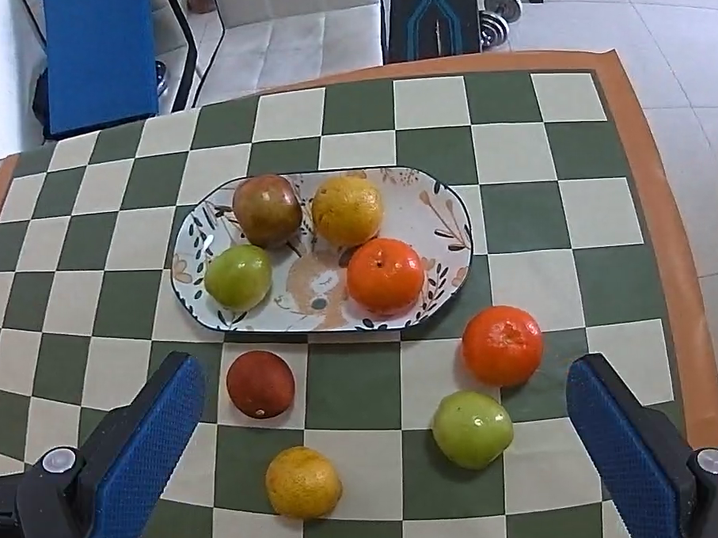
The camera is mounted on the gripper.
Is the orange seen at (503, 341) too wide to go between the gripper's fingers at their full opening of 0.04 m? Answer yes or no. Yes.
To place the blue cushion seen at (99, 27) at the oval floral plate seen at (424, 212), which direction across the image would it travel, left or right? Right.
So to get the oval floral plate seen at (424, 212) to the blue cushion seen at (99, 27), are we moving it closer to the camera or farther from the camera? Farther.
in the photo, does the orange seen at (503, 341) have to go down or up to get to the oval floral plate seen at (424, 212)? Up.
